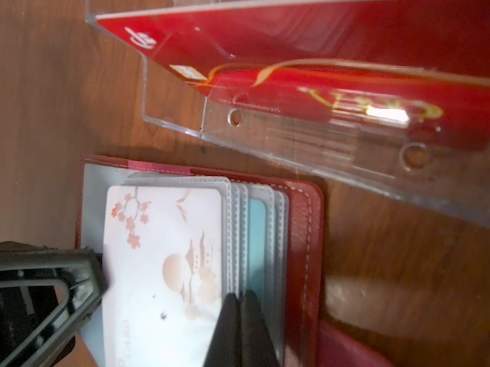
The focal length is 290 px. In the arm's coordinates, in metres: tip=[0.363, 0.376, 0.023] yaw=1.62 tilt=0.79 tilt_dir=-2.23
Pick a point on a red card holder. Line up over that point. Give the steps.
Red card holder: pixel (303, 280)
Where the gripper would land: (263, 290)
Error right in the picture ≈ 0.017 m
Error up in the picture ≈ 0.009 m
Picture right, in the arm's axes = (cos(yaw), sin(yaw)) = (cos(1.62), sin(1.62)) = (-0.049, 0.999)
Picture up, in the arm's axes = (-sin(yaw), cos(yaw)) = (-0.999, -0.049)
Move = error right × picture right + error up × picture up = 0.017 × (-0.049, 0.999) + 0.009 × (-0.999, -0.049) = (-0.010, 0.017) m
Goal = tip + move = (0.363, 0.376) + (-0.010, 0.017) = (0.353, 0.393) m
Distance to move = √((-0.010)² + 0.017²) = 0.01972 m
Already lined up (within 0.02 m)? 0.01972 < 0.02, so yes
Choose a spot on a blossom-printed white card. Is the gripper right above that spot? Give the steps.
Blossom-printed white card: pixel (164, 222)
Where the gripper would land: (263, 290)
Error right in the picture ≈ -0.029 m
Error up in the picture ≈ 0.023 m
Picture right, in the arm's axes = (cos(yaw), sin(yaw)) = (cos(1.62), sin(1.62)) = (-0.049, 0.999)
Picture up, in the arm's axes = (-sin(yaw), cos(yaw)) = (-0.999, -0.049)
Move = error right × picture right + error up × picture up = -0.029 × (-0.049, 0.999) + 0.023 × (-0.999, -0.049) = (-0.022, -0.030) m
Goal = tip + move = (0.363, 0.376) + (-0.022, -0.030) = (0.341, 0.346) m
Distance to move = √((-0.022)² + (-0.030)²) = 0.037 m
Lined up (within 0.02 m)? 0.037 ≥ 0.02, so no
